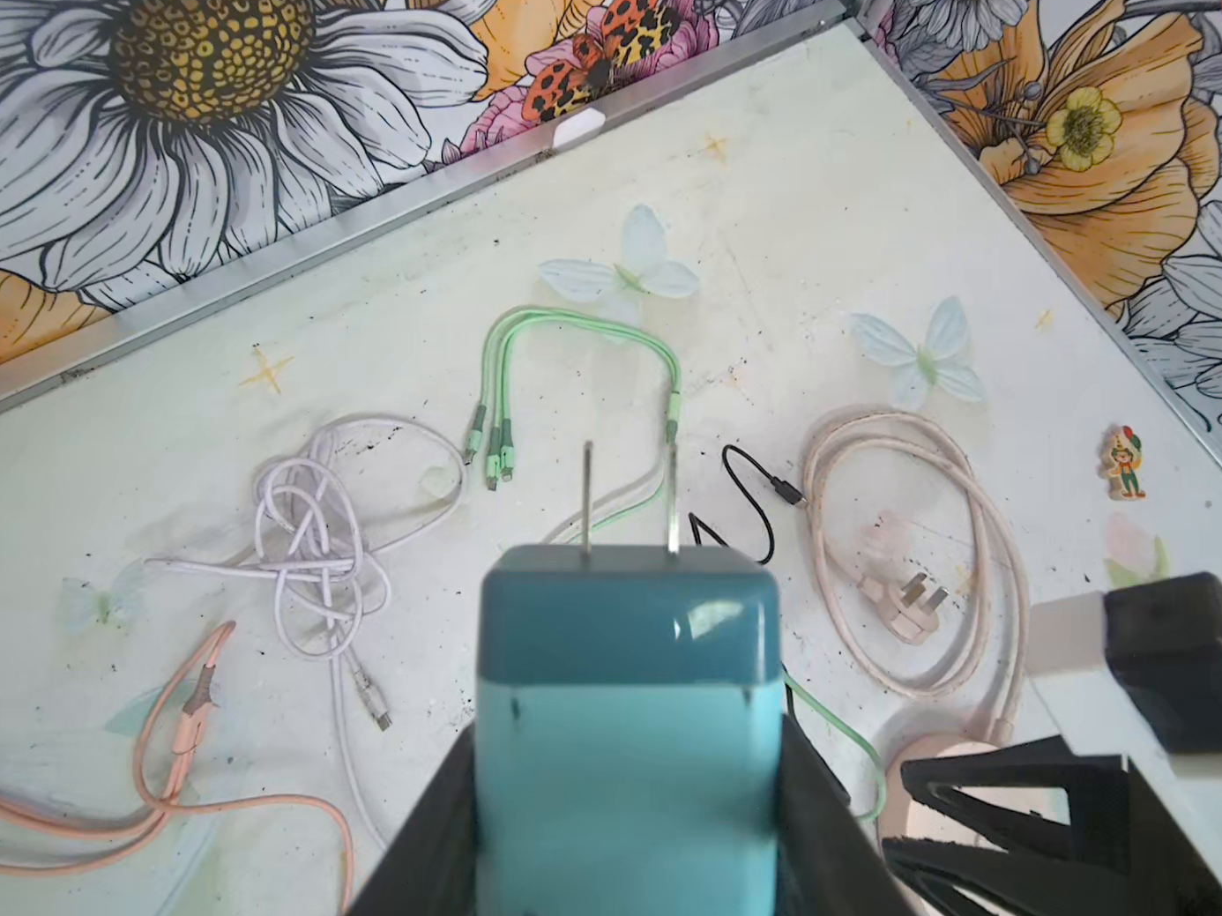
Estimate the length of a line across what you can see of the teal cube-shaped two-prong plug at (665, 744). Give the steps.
Actual span ≈ 4.0 cm
Edges: (475, 743), (780, 746)
Apparent span = sqrt((780 - 475)^2 + (746 - 743)^2) = 305 px
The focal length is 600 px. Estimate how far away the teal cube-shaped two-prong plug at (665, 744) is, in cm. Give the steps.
Depth = focal length * actual span / apparent span = 600 * 4.0 / 305 = 7.9 cm
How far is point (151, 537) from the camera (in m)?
0.345
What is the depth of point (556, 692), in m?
0.075
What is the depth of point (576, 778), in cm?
7.5
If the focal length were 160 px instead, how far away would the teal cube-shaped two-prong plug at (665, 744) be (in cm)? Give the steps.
Depth = focal length * actual span / apparent span = 160 * 4.0 / 305 = 2.1 cm
